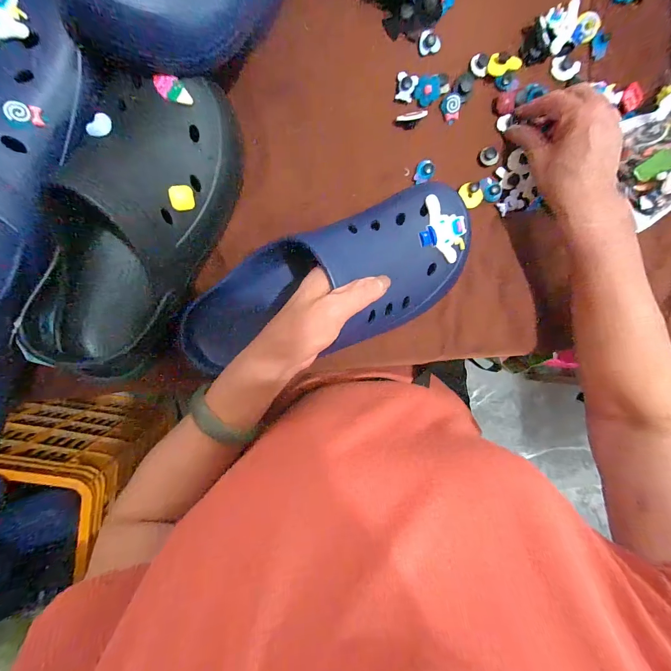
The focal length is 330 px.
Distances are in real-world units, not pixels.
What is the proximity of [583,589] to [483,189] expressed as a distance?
328 mm

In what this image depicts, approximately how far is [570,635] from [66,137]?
0.438 m

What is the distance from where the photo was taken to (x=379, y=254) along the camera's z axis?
275 mm

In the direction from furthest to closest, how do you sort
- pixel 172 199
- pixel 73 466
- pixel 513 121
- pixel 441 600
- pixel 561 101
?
pixel 73 466 → pixel 513 121 → pixel 561 101 → pixel 172 199 → pixel 441 600

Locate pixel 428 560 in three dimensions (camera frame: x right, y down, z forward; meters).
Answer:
(0.048, 0.116, 0.171)

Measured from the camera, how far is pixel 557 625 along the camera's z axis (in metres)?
0.150

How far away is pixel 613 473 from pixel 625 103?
364 mm

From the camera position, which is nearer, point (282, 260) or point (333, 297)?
point (333, 297)

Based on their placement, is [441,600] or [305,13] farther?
[305,13]

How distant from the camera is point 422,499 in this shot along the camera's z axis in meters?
0.198

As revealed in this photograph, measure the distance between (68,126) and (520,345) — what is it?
17.96 inches

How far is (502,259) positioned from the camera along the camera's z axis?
0.351 m

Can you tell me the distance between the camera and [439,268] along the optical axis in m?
0.296

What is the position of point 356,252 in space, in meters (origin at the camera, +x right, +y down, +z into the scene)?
(0.017, -0.067, 0.268)

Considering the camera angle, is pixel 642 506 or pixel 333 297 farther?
pixel 642 506

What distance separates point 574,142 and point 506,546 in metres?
0.306

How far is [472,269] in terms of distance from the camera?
351 mm

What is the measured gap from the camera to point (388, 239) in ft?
0.917

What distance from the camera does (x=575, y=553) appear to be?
0.589 ft

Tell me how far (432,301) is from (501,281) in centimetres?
9.5

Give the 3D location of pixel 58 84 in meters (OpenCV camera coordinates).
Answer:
(-0.211, -0.191, 0.252)

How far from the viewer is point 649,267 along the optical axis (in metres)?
0.361

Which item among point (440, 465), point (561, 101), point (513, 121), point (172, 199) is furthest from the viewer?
point (513, 121)
